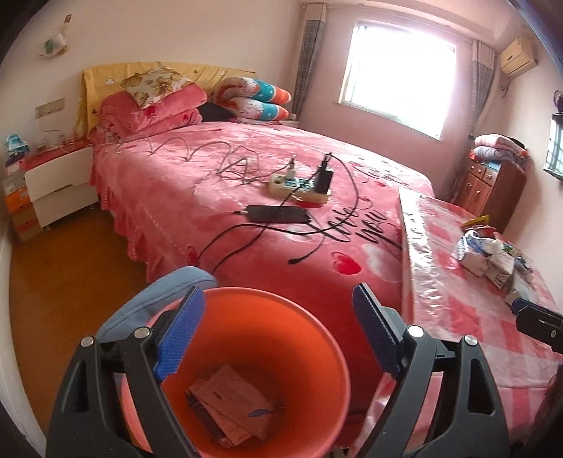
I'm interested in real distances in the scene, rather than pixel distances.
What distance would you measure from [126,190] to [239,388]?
2.281 feet

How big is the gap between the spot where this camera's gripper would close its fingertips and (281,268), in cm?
21.3

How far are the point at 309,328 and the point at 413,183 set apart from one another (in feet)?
3.678

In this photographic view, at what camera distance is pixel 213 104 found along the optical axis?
1549 millimetres

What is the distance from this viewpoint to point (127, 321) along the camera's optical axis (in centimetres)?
20.0

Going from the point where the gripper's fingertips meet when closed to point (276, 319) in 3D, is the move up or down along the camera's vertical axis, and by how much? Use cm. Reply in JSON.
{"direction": "down", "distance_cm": 7.4}

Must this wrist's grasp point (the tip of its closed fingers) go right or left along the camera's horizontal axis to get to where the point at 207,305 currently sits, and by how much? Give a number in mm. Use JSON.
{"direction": "left", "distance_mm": 82}

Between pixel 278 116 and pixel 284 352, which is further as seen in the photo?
pixel 278 116

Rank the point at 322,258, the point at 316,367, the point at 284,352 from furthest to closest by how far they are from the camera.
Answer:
the point at 322,258
the point at 284,352
the point at 316,367

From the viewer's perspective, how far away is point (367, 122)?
7.760ft

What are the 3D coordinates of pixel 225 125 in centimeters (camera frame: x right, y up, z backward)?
(-38.9, 76.2, -142.2)

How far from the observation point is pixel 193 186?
0.525 m

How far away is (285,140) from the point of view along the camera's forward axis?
1209mm

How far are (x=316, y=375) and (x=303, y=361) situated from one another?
27 millimetres

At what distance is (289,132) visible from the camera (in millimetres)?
1607

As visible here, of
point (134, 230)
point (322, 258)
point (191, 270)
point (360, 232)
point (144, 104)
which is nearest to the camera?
point (191, 270)

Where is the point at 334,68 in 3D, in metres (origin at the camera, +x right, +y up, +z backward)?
(0.770, 2.191, -2.259)

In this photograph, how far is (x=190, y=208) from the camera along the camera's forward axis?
460 millimetres

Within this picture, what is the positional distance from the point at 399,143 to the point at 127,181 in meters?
2.762

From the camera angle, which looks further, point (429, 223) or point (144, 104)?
point (144, 104)

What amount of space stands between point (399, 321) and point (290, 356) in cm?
22.0

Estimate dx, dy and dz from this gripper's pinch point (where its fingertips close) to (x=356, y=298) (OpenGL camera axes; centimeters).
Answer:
(4.2, -0.1, 2.5)

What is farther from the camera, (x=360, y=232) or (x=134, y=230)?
(x=134, y=230)

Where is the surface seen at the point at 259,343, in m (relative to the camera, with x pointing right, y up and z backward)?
(-0.025, -0.158, -0.272)

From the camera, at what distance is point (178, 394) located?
22.4 cm

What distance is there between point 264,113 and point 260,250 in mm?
1814

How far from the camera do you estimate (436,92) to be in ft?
5.556
